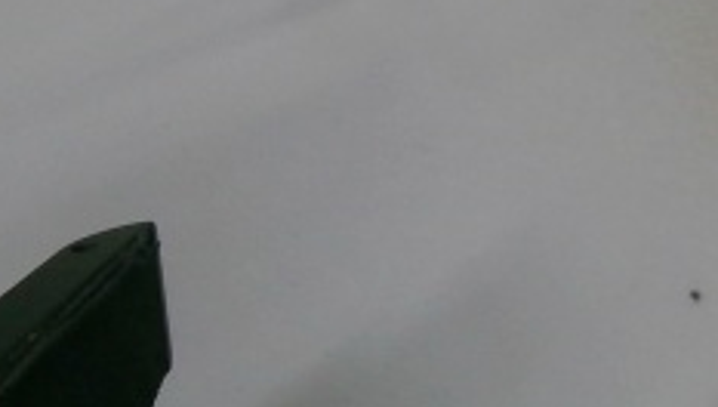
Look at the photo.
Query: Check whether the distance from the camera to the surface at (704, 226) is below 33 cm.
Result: Yes.
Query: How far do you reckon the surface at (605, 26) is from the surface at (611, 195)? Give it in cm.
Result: Somewhere around 7.4 cm.
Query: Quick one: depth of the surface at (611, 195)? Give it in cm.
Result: Depth: 17.8 cm.
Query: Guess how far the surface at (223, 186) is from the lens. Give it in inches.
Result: Its depth is about 6.7 in.
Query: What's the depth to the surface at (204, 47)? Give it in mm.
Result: About 200 mm.
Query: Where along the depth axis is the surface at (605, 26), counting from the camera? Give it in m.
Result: It's 0.221 m away.
